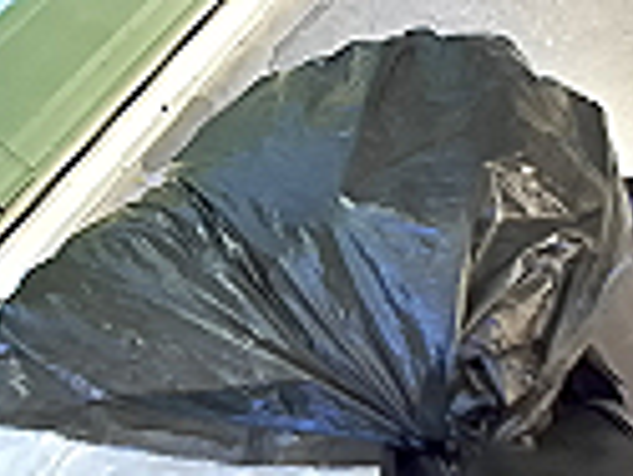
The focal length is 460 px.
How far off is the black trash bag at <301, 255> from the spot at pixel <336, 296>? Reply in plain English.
Going straight from the spot at pixel <336, 296> to the black trash bag at <301, 255> covers 1.8 centimetres.
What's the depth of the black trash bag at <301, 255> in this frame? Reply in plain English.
The camera is separated from the black trash bag at <301, 255> by 14.5 centimetres.
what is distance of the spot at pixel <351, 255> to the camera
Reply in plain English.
The spot at pixel <351, 255> lies at roughly 13.7 centimetres from the camera.
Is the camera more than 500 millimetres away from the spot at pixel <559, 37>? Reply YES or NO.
YES
